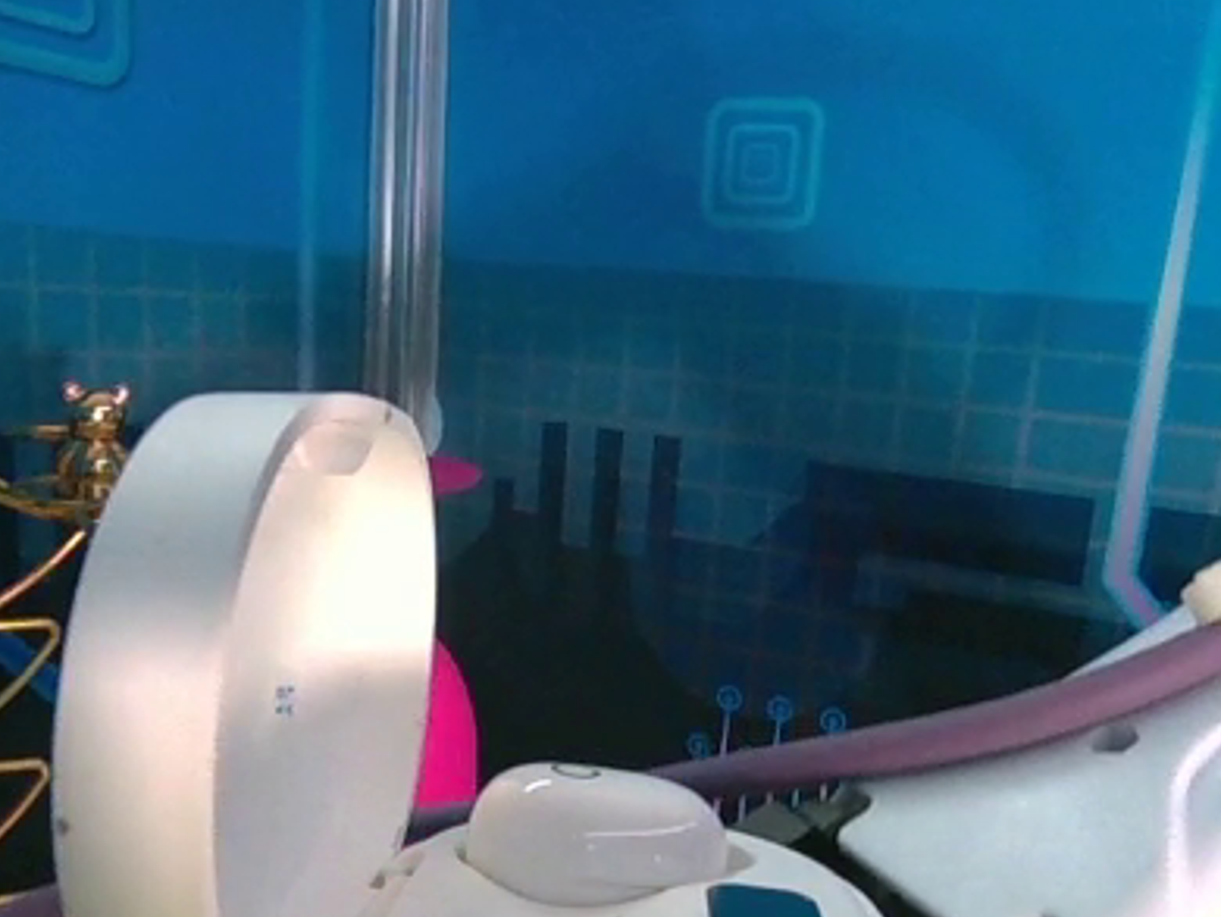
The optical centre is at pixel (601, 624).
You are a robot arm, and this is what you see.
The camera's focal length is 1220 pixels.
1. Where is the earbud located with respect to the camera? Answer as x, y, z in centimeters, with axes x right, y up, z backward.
(-0.2, -1.5, -8.5)
